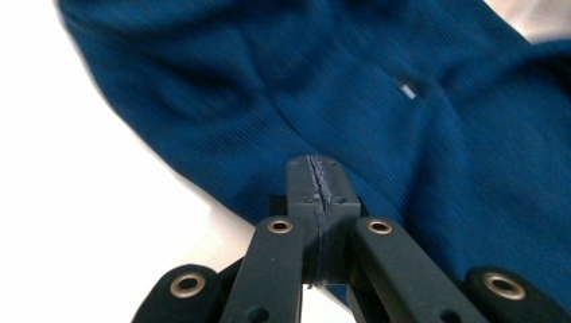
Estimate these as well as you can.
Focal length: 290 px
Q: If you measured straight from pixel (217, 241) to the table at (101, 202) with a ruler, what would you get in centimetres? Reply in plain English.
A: The segment joining pixel (217, 241) and the table at (101, 202) has a length of 5.6 centimetres.
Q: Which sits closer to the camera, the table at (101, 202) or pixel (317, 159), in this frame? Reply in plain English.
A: Of the table at (101, 202) and pixel (317, 159), nearest the camera position is pixel (317, 159).
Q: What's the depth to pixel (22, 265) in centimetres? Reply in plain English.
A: Pixel (22, 265) appears at a camera distance of 11.9 centimetres.
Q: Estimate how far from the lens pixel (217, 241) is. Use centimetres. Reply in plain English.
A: The image puts pixel (217, 241) at a depth of 12.9 centimetres.
